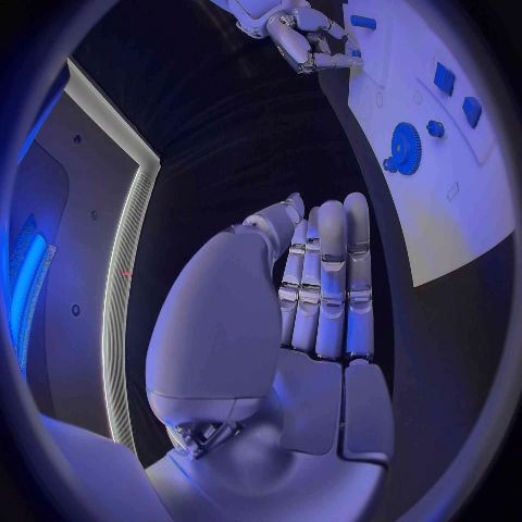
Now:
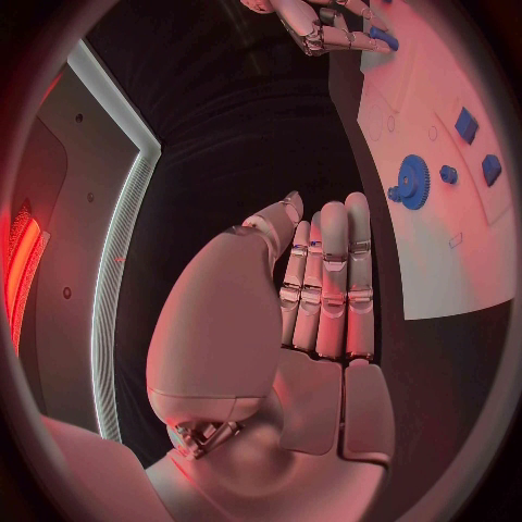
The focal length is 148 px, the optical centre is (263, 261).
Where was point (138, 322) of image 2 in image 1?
[148, 332]
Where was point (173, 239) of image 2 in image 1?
[178, 247]
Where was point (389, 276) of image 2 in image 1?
[394, 247]
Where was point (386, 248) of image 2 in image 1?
[388, 220]
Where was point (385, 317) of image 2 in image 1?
[394, 289]
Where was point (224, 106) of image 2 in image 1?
[219, 112]
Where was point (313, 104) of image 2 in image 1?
[306, 100]
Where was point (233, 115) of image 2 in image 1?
[228, 121]
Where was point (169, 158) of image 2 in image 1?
[168, 170]
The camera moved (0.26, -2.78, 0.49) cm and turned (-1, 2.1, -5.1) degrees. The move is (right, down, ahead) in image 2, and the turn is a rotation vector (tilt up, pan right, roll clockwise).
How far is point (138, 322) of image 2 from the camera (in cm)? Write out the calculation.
Match in image 1: (148, 332)
Lens distortion: too large to triangulate
Estimated depth ≈ 81.0 cm
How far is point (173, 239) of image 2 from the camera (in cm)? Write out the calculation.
Match in image 1: (178, 247)
Lens distortion: too large to triangulate
Estimated depth ≈ 89.1 cm
